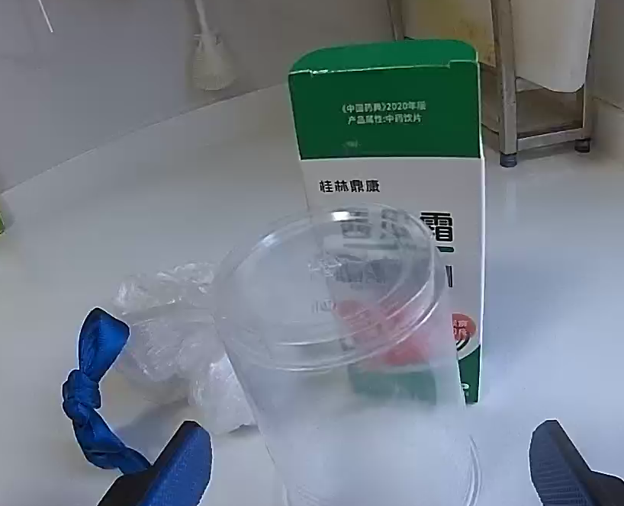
Input: Distance to the point at <255, 24> exceeds distance to the point at <207, 377> by how much, in m?
Output: 0.276 m
Input: Say which is more distant from the camera: the knotted blue ribbon at <92, 398> or the point at <455, 308>.
Output: the knotted blue ribbon at <92, 398>
Input: What is the depth value of the point at <505, 217>, in m?
Output: 0.262 m
Input: How far is the knotted blue ribbon at <92, 398> located from the point at <233, 446>, in m?
Output: 0.060 m
Input: Does the point at <46, 95> lie beyond 0.78 m of the camera? Yes or no?
Output: no
Input: Depth reading at the point at <233, 446>, in m?
Output: 0.174 m
Input: Length of the straight line joining the point at <207, 377> and the point at <255, 24>, in m?
Output: 0.394 m
